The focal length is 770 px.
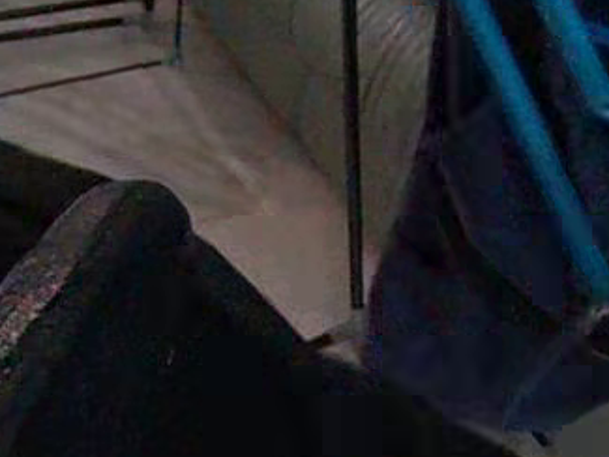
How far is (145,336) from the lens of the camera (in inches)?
3.39

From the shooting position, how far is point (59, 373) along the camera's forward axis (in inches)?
2.65

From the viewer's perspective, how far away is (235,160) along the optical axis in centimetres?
108.5

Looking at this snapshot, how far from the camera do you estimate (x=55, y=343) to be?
6.9 centimetres

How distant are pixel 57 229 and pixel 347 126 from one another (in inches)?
29.66

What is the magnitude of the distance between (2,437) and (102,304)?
0.017 meters

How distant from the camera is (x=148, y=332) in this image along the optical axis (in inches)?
3.44

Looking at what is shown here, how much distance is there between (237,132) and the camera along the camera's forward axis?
1118mm

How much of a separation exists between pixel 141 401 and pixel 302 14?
2.796 ft

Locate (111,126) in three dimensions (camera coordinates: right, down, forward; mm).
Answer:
(-265, -143, 1090)

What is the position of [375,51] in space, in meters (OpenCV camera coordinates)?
(0.078, -0.193, 0.821)

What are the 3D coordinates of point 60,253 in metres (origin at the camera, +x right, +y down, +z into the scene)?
(-0.024, 0.002, 0.079)

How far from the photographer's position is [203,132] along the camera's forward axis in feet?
3.637

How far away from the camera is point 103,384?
0.076 m

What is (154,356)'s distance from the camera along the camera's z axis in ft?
0.294
